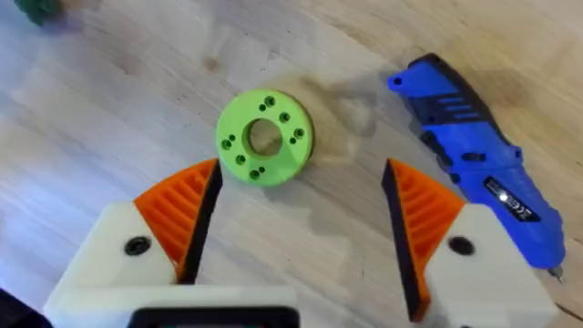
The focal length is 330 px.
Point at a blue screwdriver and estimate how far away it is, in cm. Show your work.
Location: (474, 174)
Edges: (408, 67), (562, 259)
Apparent span = √((562 - 408)² + (259 - 67)²) = 246 px
Actual span ≈ 18.5 cm
Depth = focal length · actual span / apparent span = 330 · 18.5 / 246 = 24.8 cm
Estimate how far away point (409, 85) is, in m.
0.266
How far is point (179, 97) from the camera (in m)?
0.332
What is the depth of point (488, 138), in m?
0.254
